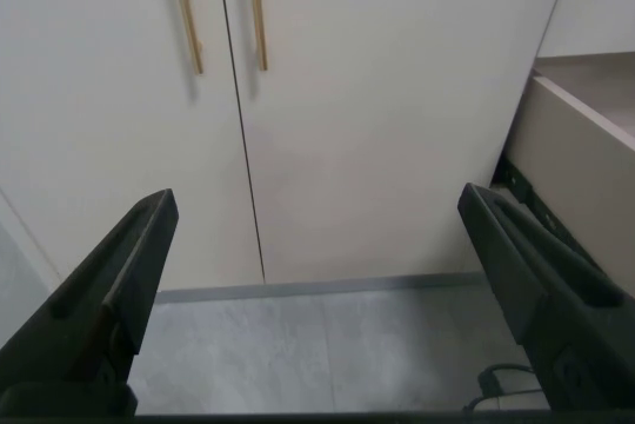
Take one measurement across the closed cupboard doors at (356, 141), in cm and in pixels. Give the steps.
Physical size ~ 40.4 cm
Edge pixels: (246, 141), (503, 141)
Size in the image = 503 - 246 = 257 px
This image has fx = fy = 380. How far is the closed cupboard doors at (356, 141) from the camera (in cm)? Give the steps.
Distance = focal length * physical size / size in the image = 380 * 40.4 / 257 = 59.7 cm
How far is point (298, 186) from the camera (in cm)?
63.4
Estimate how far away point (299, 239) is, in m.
0.718
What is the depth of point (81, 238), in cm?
67.1
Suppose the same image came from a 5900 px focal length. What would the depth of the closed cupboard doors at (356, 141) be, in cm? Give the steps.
Distance = focal length * physical size / size in the image = 5900 * 40.4 / 257 = 927.5 cm
